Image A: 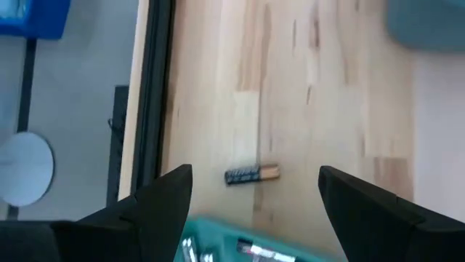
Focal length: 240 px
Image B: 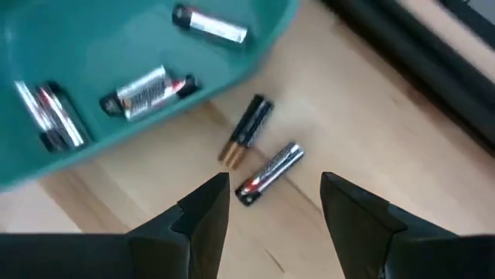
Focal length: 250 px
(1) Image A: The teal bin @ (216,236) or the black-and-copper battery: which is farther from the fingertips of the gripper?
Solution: teal bin
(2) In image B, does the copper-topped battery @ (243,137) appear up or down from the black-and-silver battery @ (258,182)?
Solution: up
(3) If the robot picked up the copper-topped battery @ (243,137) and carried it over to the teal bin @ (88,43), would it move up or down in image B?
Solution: up
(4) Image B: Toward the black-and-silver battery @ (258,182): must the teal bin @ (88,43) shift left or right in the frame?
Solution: right
